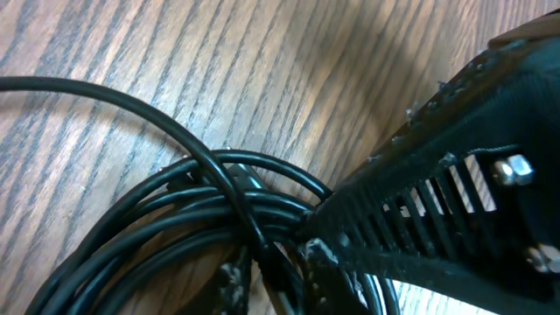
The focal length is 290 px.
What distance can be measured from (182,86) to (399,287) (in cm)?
13.1

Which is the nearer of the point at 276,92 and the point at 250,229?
the point at 250,229

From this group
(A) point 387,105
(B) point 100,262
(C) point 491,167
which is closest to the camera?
(C) point 491,167

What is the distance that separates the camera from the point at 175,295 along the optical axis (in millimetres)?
108

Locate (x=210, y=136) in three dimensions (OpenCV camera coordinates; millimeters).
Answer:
(-30, -9, 120)

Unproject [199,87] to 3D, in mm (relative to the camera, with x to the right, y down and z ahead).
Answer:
(-35, -31, 122)

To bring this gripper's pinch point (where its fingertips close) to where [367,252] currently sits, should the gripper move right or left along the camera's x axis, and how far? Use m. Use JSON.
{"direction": "right", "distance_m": 0.028}

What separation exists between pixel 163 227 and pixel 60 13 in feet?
0.317

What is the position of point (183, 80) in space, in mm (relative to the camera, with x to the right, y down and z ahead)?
(-42, -33, 121)

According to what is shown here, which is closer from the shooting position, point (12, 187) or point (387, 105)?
point (12, 187)

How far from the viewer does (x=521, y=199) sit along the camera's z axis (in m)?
0.063

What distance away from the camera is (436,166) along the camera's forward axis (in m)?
0.069

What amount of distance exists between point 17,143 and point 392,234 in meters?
0.135

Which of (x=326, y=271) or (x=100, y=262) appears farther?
(x=100, y=262)

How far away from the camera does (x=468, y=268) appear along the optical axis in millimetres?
75

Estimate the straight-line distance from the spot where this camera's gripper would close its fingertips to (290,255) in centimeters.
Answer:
2.1

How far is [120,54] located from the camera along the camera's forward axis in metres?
0.117

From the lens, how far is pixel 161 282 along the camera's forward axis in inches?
4.23

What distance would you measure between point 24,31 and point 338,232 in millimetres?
141

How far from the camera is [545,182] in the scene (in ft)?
0.191

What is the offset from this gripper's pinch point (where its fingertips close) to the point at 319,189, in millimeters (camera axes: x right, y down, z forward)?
(16, -22, 15)

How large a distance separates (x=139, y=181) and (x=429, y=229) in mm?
103

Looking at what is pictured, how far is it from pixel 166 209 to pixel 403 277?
0.282ft

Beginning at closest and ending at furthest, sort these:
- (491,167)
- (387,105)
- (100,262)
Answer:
(491,167) → (100,262) → (387,105)

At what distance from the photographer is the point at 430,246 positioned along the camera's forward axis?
3.15 inches

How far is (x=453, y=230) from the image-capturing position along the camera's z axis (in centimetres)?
8.0

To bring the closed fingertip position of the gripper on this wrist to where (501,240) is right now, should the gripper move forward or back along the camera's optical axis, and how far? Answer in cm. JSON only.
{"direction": "back", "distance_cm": 2.2}
